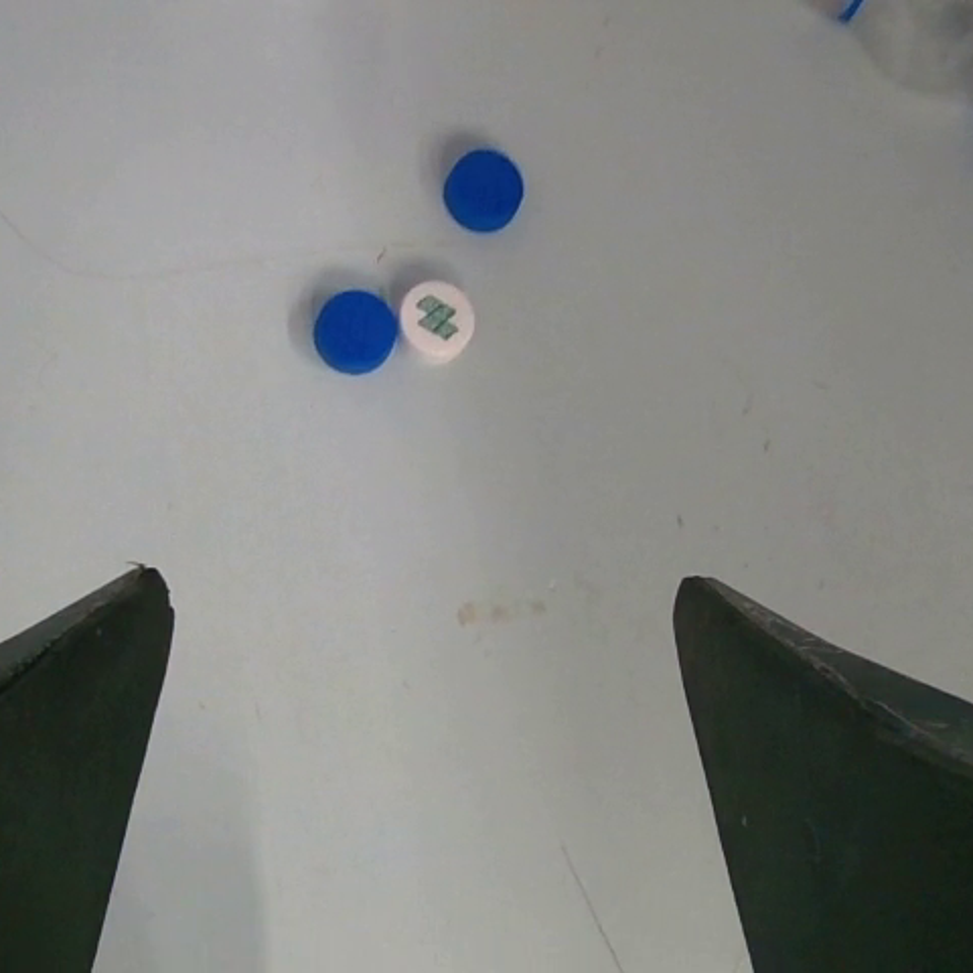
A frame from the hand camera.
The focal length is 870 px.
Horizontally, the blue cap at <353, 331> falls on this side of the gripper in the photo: left
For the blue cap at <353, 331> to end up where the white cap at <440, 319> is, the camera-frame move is 0.032 meters to the right, 0.005 meters up and 0.004 meters forward.
